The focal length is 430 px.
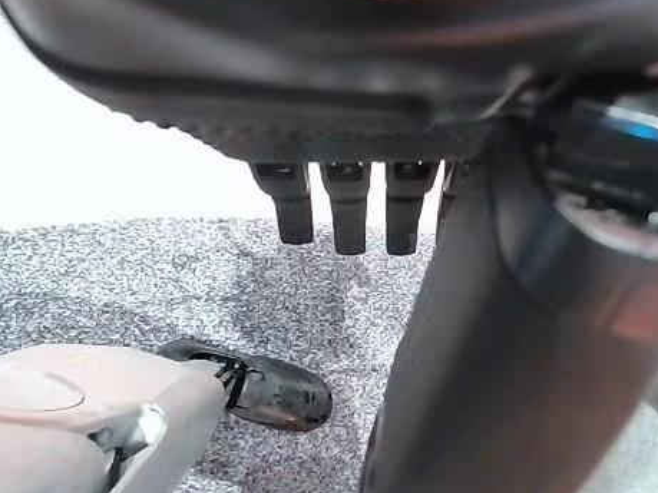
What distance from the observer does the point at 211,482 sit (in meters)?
0.45

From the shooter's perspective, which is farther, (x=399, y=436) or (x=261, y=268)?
(x=261, y=268)

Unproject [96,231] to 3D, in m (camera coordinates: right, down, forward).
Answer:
(-0.244, -0.014, 0.480)

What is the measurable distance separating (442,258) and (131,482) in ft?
0.53

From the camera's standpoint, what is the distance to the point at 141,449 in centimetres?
18.4

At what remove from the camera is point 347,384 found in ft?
1.59

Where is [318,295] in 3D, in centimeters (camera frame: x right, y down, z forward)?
(-1.2, 5.9, 50.2)

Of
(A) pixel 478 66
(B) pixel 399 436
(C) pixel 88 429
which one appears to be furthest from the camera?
(C) pixel 88 429

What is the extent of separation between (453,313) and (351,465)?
46.9 centimetres

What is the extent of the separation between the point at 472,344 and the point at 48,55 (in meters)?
0.07

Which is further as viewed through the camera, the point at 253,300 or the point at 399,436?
the point at 253,300

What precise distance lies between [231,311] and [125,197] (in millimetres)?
168

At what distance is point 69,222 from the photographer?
1.566 feet

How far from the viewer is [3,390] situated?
147 millimetres

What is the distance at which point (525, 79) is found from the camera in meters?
0.05

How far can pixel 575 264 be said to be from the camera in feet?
0.16

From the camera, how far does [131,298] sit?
470 mm

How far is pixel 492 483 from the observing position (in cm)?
6.7

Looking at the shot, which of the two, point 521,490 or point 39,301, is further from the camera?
point 39,301

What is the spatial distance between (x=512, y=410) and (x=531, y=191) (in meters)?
0.03

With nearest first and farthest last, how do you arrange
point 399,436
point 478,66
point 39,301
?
point 478,66, point 399,436, point 39,301

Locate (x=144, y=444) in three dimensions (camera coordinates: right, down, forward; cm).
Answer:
(-7.8, 8.5, 18.5)

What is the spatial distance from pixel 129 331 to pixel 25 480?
1.186 feet
